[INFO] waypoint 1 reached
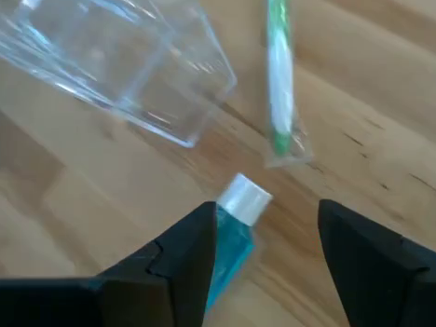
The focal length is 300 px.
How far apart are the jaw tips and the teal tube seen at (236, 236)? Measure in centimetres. 5.8cm
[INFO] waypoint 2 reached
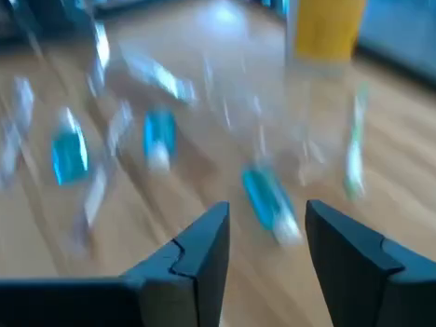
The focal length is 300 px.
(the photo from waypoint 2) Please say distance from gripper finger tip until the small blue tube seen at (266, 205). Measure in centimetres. 18.7cm
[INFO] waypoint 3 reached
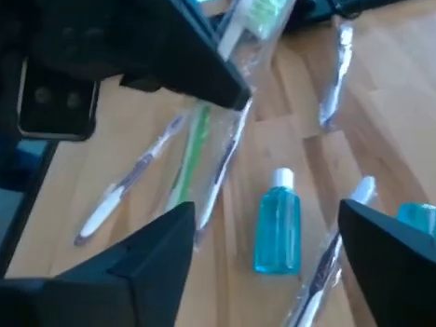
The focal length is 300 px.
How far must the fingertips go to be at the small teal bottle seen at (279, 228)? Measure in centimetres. 14.1cm
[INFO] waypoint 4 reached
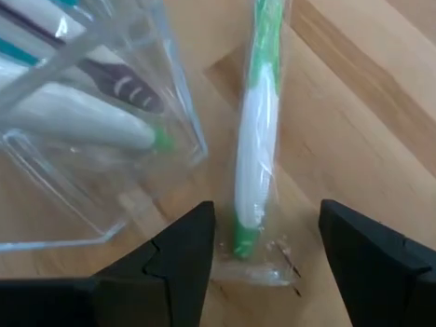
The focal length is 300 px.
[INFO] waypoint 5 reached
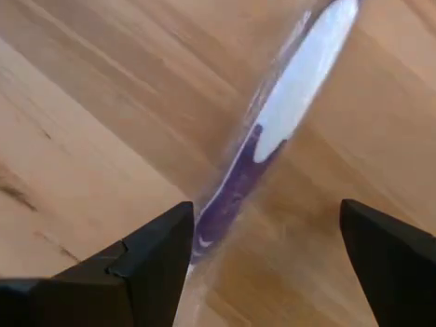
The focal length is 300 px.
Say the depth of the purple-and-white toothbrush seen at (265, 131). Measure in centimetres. 11.1cm
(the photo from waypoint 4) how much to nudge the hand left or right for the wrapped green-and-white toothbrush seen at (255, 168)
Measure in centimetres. 0.7cm left
